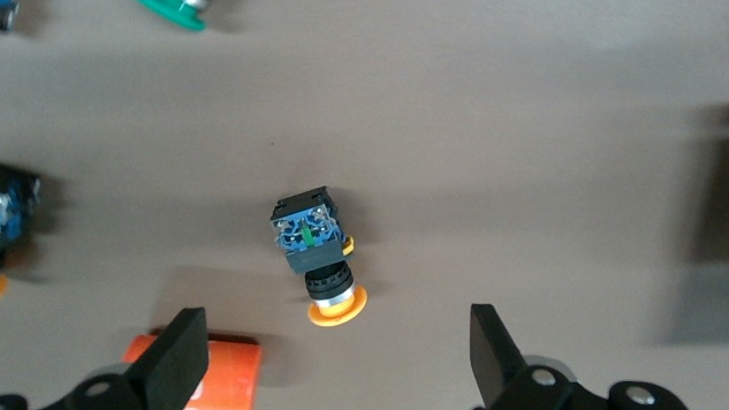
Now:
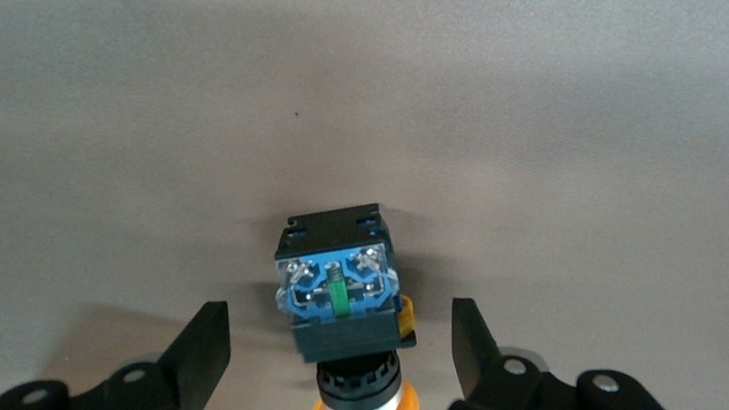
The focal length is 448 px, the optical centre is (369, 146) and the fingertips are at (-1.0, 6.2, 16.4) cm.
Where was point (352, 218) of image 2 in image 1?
[310, 195]
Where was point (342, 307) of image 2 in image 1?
[310, 241]
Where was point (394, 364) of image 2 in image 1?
[346, 271]
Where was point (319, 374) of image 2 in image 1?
[306, 281]
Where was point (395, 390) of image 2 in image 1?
[349, 285]
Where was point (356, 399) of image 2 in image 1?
[325, 290]
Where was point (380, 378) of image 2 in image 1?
[338, 278]
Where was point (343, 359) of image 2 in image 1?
[316, 270]
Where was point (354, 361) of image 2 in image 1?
[322, 269]
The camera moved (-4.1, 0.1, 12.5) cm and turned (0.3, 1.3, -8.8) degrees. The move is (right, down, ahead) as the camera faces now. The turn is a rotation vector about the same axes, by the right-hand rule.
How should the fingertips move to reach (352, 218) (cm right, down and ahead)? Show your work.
In image 1: (310, 195)
Lens distortion: small
Without the rotation = (310, 195) rotated by (-0.3, -1.3, 8.8) degrees = (293, 187)
Disparity in x = 293 - 352 = -59 px
Pixels from centre = 293 - 369 = -76 px
Depth = (focal length × move right - pixels from centre × move ahead) / disparity = (448 × (-4.1) - (-76) × 12.5) / (-59) = (-1836.8 - (-950)) / (-59) = -886.8 / (-59) = 15.0 cm
Right of the camera = (x - centre x) × depth / focal length = (352 - 369) × 15.0 / 448 = -0.6 cm
Down from the camera = (y - centre y) × depth / focal length = (218 - 146) × 15.0 / 448 = 2.4 cm
From the fingertips = (right, down, depth) - fingertips = (-0.6, 2.4, 15.0) - (-1.0, 6.2, 16.4) = (0.4, -3.8, -1.4) cm
If I closed now, would that point be between the fingertips? no
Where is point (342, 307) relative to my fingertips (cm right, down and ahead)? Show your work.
In image 1: (310, 241)
Lens distortion: small
Without the rotation = (310, 241) rotated by (-0.3, -1.3, 8.8) degrees = (285, 233)
Disparity in y = 233 - 307 = -74 px
Pixels from centre = 233 - 146 = 87 px
Depth = (focal length × move down - pixels from centre × move ahead) / disparity = (448 × 0.1 - 87 × 12.5) / (-74) = (44.8 - 1087.5) / (-74) = -1042.7 / (-74) = 14.1 cm
Right of the camera = (x - centre x) × depth / focal length = (342 - 369) × 14.1 / 448 = -0.8 cm
Down from the camera = (y - centre y) × depth / focal length = (307 - 146) × 14.1 / 448 = 5.1 cm
From the fingertips = (right, down, depth) - fingertips = (-0.8, 5.1, 14.1) - (-1.0, 6.2, 16.4) = (0.2, -1.1, -2.3) cm
If I closed now, would that point be between the fingertips? maybe
